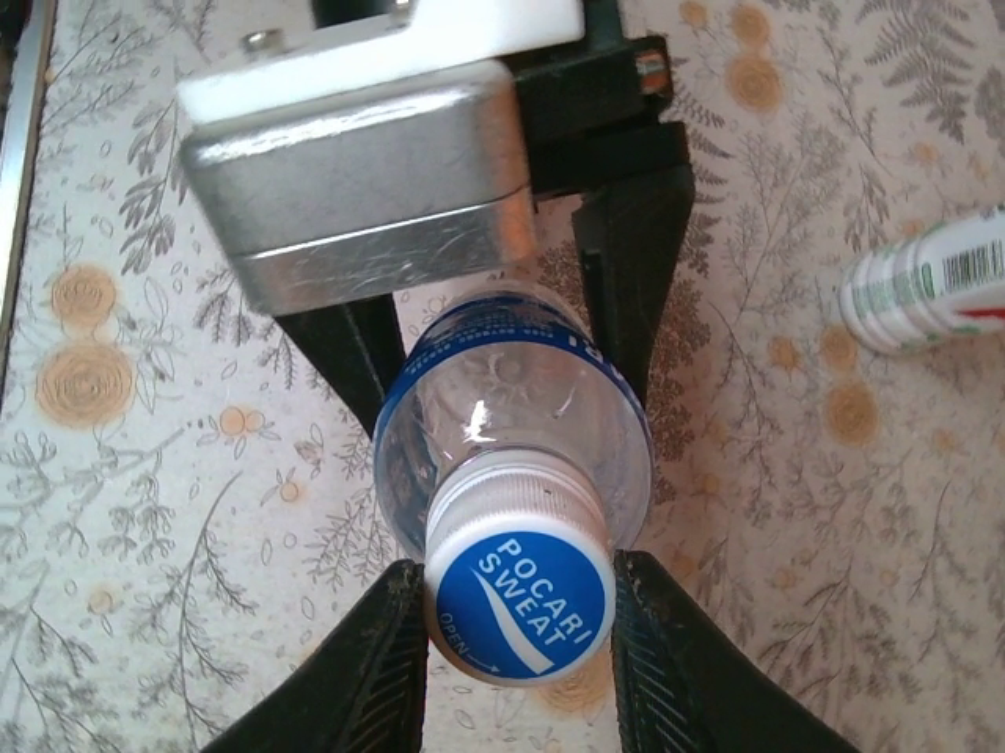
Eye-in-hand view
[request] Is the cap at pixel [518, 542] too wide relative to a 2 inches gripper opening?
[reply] no
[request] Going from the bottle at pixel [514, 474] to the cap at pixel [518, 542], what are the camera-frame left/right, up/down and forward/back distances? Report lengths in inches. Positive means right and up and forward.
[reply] (0.0, -0.3, -0.3)
